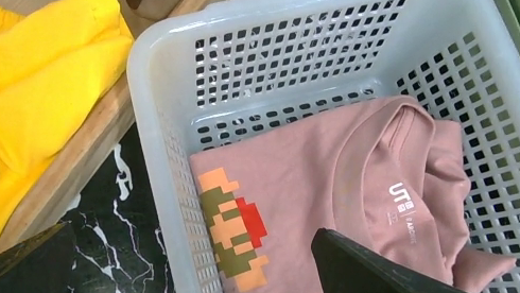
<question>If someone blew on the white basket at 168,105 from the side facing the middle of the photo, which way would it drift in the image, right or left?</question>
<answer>left</answer>
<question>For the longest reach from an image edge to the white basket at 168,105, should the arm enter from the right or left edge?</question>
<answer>right</answer>
